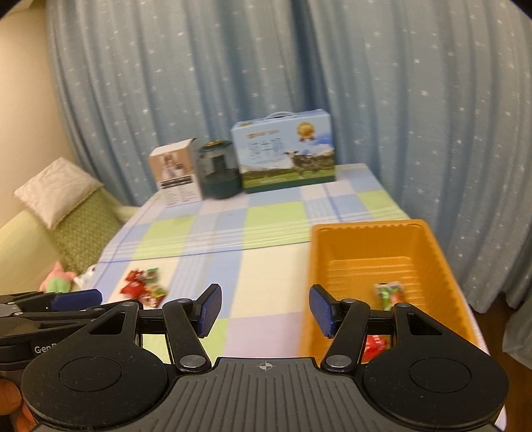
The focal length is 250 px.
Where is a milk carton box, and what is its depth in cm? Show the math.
Pixel: (286, 151)
Edges: (237, 156), (333, 142)
Span in the image = √((333 - 237)² + (156 - 142)²) = 97 px
True span ≈ 27.8 cm
Distance = focal length × true span / span in the image = 250 × 27.8 / 97 = 71.6 cm
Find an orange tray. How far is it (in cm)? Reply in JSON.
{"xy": [376, 239], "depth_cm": 42.1}
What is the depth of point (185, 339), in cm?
6.8
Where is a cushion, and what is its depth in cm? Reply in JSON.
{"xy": [57, 189], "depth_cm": 99.9}
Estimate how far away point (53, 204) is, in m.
0.957
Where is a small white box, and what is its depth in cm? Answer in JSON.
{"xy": [175, 173], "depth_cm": 72.7}
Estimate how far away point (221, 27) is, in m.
0.708
